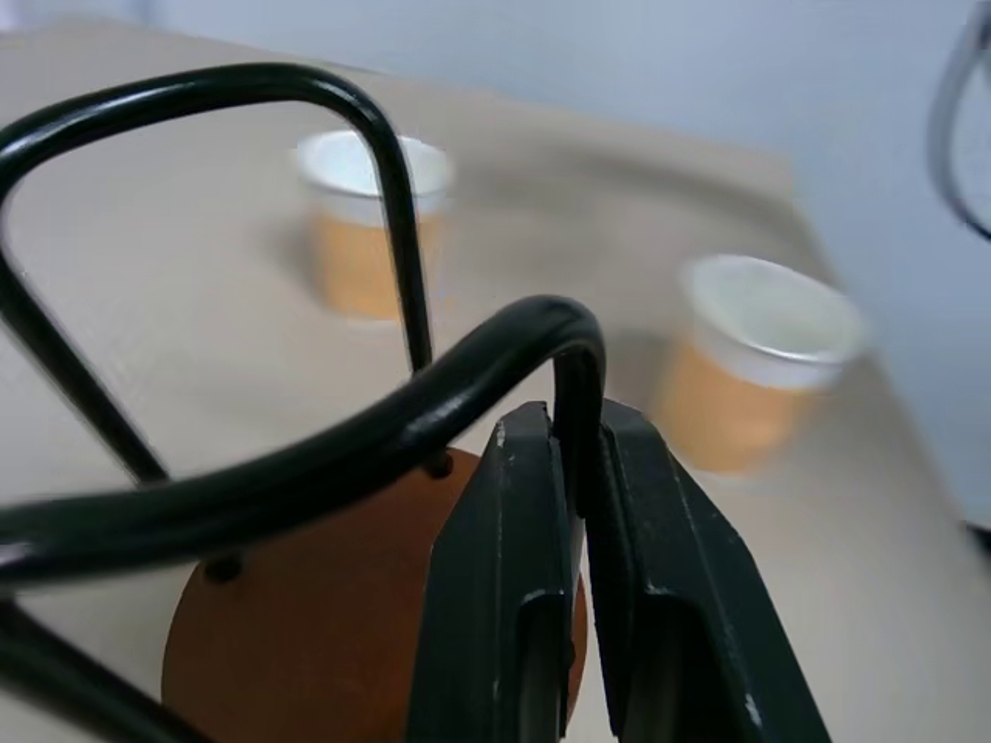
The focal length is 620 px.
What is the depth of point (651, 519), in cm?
6.6
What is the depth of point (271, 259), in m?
0.361
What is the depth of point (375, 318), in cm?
33.4
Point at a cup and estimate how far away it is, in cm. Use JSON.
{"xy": [728, 386], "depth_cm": 24.3}
